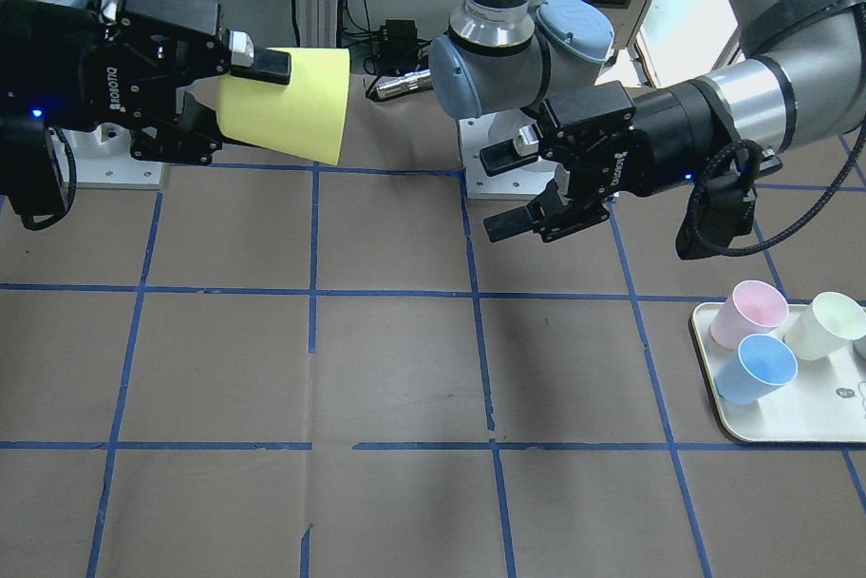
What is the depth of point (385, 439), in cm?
86.3
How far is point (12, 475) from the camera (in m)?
0.81
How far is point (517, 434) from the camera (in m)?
0.87
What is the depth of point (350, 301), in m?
0.96
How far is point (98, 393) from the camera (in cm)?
87.4
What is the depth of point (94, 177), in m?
1.04
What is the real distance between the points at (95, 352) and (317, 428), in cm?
32.4
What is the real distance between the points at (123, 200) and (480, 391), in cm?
62.5
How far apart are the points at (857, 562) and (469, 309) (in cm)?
57.5
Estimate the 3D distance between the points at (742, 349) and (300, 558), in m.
0.64
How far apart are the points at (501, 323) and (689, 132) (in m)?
0.50
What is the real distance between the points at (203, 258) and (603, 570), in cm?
69.1
